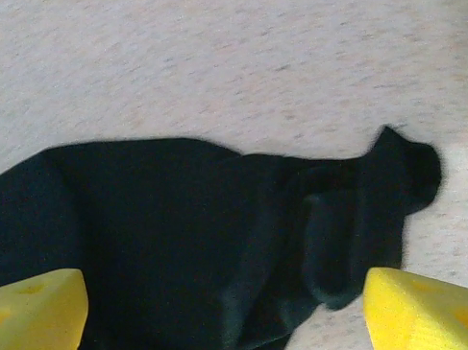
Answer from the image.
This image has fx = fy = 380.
Q: How far ahead of the fingertips, along the approach axis, is the black cloth at (208,247)?
A: About 13.3 cm, forward only.
Q: Relative to my fingertips, how far to the side is the black cloth at (208,247)?
A: Close to 0.9 cm to the left.
